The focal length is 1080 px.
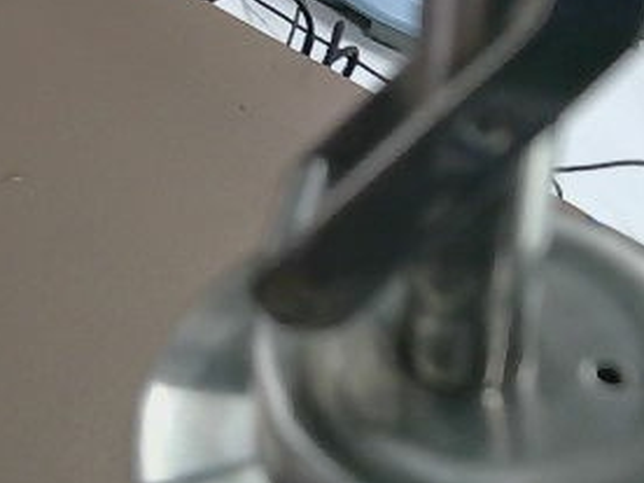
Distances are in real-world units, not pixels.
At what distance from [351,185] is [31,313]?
0.320 meters

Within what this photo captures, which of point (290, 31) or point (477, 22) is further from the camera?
point (290, 31)

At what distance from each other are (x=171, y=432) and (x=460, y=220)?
0.047m

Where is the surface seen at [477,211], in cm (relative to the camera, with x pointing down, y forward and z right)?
(-0.3, 12.0, 1.7)

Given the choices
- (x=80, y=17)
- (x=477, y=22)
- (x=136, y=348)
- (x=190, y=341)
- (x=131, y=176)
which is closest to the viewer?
(x=477, y=22)

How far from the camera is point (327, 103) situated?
609mm

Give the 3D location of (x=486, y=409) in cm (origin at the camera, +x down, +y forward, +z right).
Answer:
(2.0, 13.1, 2.0)

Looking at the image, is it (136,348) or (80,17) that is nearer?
(136,348)

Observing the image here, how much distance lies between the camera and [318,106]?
23.77 inches

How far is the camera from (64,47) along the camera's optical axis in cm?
53.7

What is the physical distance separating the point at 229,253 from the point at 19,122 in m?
0.113

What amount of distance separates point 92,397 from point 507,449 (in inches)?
11.92

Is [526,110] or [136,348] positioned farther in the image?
[136,348]

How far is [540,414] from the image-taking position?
0.131m

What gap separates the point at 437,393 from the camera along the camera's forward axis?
13.3 cm

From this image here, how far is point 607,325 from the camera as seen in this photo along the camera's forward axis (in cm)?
14.2

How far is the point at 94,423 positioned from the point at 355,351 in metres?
0.282

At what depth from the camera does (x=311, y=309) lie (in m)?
0.129

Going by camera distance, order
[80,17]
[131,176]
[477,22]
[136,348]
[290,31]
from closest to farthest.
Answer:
[477,22]
[136,348]
[131,176]
[80,17]
[290,31]

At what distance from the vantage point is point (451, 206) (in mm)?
120

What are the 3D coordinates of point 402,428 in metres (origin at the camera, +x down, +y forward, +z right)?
(0.022, 0.129, 0.009)

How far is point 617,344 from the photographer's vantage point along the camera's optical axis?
0.457ft

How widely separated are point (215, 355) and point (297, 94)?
0.466 m
